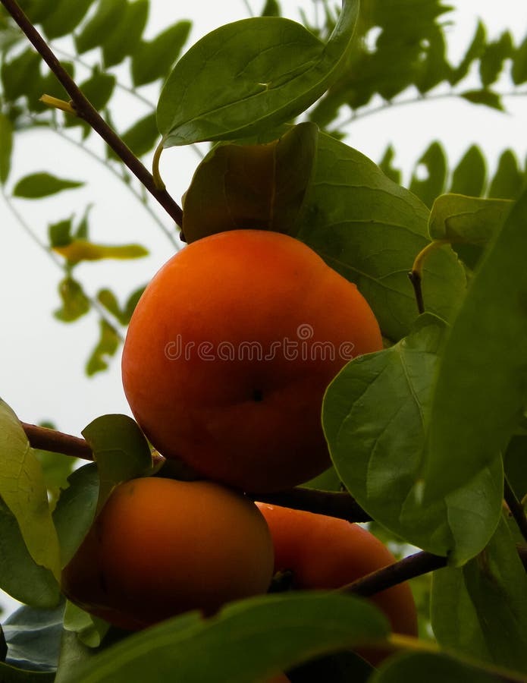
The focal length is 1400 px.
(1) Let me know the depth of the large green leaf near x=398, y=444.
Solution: roughly 14.2 inches
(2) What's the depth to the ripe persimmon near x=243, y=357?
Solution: roughly 15.3 inches
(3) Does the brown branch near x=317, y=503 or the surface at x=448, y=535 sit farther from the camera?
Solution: the brown branch near x=317, y=503
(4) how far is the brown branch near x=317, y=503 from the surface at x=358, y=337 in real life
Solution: roughly 2.3 inches
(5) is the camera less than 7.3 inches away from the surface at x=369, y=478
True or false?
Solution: false
